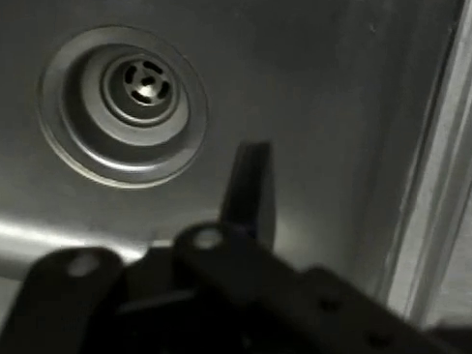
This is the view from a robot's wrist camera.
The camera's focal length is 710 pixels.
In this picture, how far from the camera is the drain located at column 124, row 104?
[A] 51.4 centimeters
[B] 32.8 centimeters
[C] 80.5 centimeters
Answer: [A]
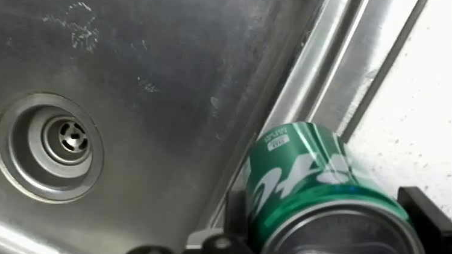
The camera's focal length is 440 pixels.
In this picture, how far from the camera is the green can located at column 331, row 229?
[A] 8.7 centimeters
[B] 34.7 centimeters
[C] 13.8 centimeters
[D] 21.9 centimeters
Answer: [C]
